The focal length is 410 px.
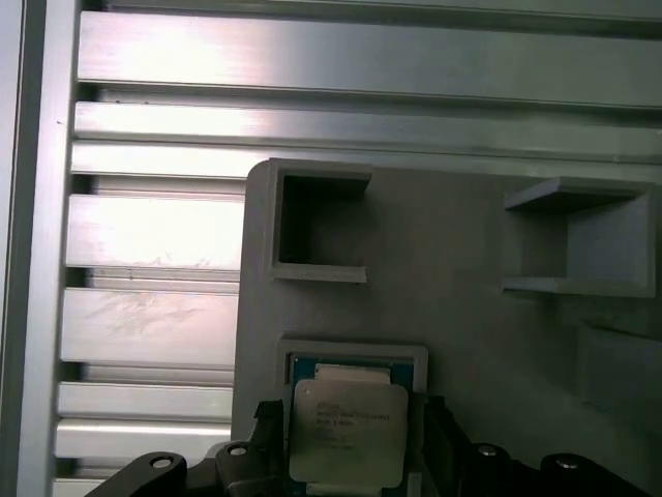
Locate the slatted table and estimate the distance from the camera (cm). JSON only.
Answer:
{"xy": [156, 229], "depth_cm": 17.5}

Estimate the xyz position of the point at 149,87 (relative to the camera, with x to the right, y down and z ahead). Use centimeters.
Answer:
(-7.8, -7.2, 17.7)

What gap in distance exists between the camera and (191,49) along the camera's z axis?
177mm

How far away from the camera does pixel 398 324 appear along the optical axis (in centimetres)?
16.8

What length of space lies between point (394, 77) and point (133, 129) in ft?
0.379

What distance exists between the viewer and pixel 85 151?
0.576 ft

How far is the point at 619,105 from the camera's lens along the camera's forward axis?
0.180 m

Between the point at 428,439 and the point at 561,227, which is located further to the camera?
the point at 561,227

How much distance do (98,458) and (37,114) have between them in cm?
14.9

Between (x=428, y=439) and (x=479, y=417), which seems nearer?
(x=428, y=439)

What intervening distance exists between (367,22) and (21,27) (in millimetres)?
151

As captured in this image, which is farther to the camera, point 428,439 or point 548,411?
point 548,411

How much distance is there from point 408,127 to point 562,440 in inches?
5.78

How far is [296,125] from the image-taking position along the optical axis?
17.8 centimetres

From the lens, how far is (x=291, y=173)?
0.132 metres

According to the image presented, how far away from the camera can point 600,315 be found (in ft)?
0.559

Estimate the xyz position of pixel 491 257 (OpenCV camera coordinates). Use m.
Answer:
(0.068, 0.002, 0.170)

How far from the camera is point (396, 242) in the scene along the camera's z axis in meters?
0.169
